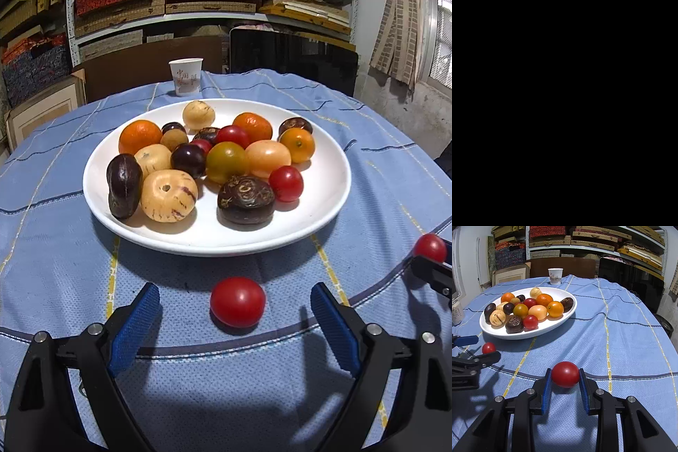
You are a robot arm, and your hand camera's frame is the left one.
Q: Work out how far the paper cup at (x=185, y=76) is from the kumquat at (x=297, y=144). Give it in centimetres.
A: Around 32.6 cm
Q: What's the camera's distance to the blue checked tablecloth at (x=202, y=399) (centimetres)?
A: Around 9.0 cm
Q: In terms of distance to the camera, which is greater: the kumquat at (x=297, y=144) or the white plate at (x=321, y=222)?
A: The kumquat
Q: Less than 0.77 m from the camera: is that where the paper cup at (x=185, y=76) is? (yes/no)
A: Yes
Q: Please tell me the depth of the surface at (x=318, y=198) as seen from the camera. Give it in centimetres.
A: Around 17.0 cm
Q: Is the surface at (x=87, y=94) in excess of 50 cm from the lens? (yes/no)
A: Yes
